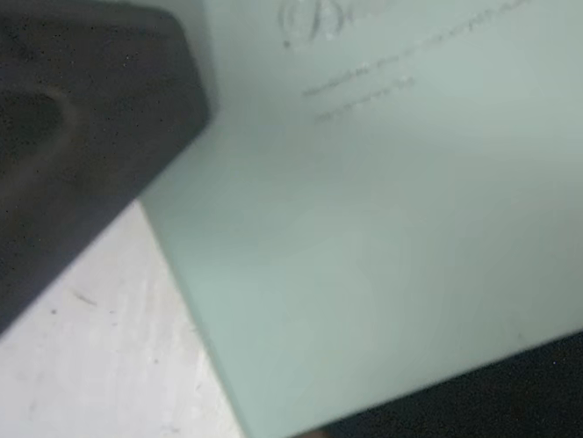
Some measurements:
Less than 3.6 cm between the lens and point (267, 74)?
no

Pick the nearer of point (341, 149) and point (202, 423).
Should be point (341, 149).

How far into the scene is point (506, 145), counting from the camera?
Roughly 7.9 cm.

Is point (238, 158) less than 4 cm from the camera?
no

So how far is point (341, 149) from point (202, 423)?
It's about 8.1 cm.

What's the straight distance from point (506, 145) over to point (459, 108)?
They're about 0.8 cm apart.

